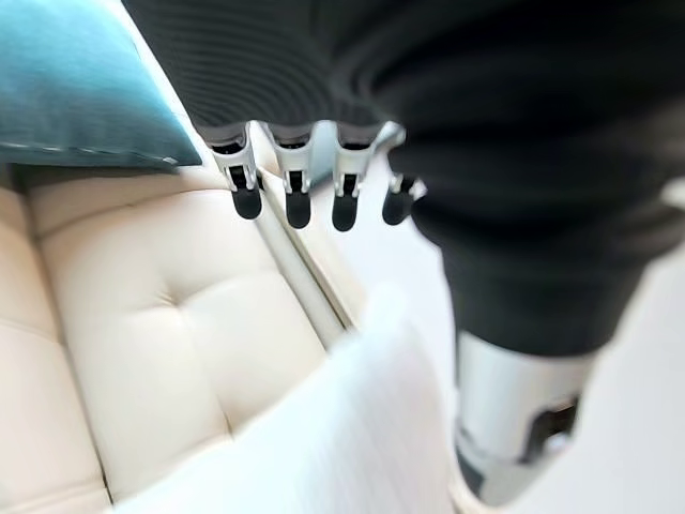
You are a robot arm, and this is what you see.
- farther one between the spot at (x=609, y=137) and the spot at (x=32, y=291): The spot at (x=32, y=291).
- farther one between the spot at (x=480, y=112) and the spot at (x=502, y=310): The spot at (x=502, y=310).
- farther one between the spot at (x=617, y=330) and the spot at (x=6, y=459): The spot at (x=6, y=459).
- the spot at (x=279, y=327) depth value: 51.5 centimeters.
